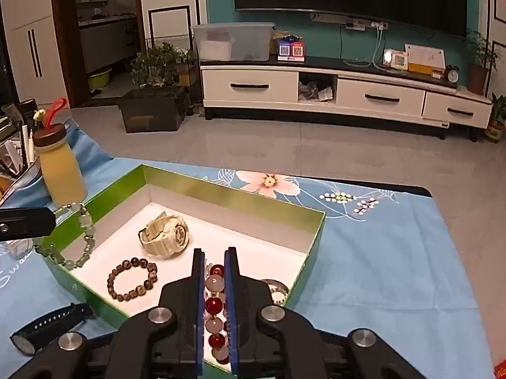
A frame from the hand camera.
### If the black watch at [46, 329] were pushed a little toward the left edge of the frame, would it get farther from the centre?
yes

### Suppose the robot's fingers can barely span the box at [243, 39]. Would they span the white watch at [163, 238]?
yes

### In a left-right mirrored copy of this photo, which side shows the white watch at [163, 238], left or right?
right

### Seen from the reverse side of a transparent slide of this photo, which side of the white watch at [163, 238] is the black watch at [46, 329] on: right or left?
right

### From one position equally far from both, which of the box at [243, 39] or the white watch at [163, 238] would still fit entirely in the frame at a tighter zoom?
the white watch

